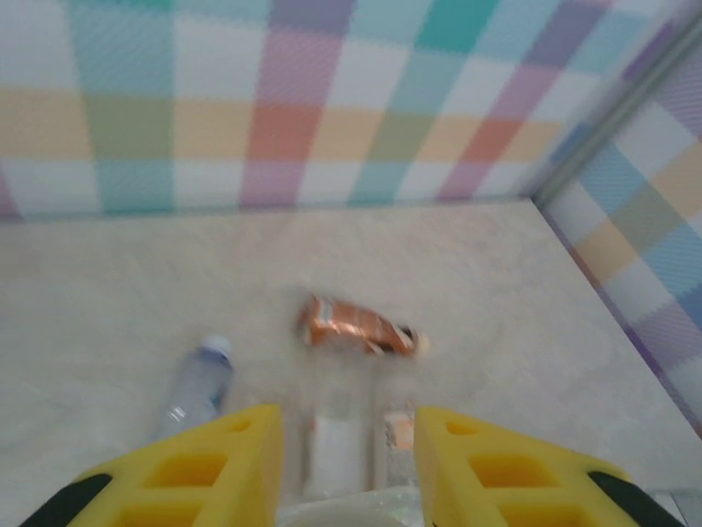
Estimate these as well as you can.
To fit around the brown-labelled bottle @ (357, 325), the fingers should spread 4.6 cm.
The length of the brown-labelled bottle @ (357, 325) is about 16.5 cm.
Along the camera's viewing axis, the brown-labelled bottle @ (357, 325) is 48.8 cm out.
